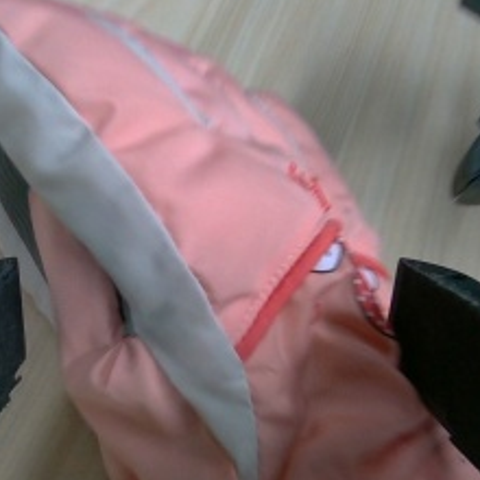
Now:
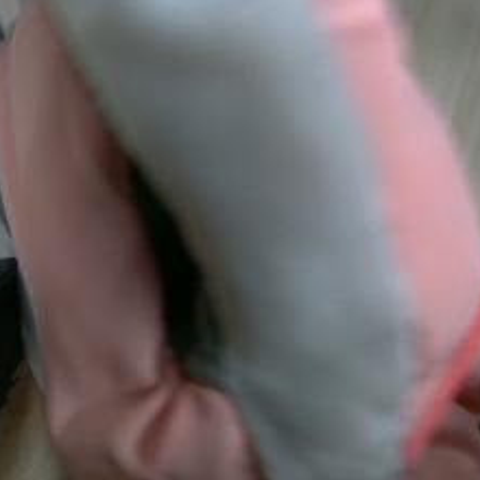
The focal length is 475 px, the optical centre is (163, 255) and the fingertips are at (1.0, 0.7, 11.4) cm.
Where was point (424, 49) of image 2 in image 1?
[362, 146]
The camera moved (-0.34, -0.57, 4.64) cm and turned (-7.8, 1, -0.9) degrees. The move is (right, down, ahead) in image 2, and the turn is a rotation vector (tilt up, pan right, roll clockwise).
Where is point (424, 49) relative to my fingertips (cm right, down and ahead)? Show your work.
In image 1: (362, 146)
Lens distortion: small
Corrected for the turn = (362, 146) rotated by (7.8, -1, 0.9) degrees = (363, 80)
Disparity in x = 363 − 424 = -61 px
Pixels from centre = 363 − 163 = 200 px
Depth = (focal length × move right − pixels from centre × move ahead) / disparity = (475 × (-0.34) − 200 × 4.64) / (-61) = (-161.5 − 928) / (-61) = -1089.5 / (-61) = 17.9 cm
Right of the camera ≈ 9.9 cm
Down from the camera ≈ -7.9 cm
Offset = (right, down, depth) − fingertips = (9.9, -7.9, 17.9) − (1.0, 0.7, 11.4) = (8.9, -8.6, 6.5) cm
Would closing now pinch that exact spot? no
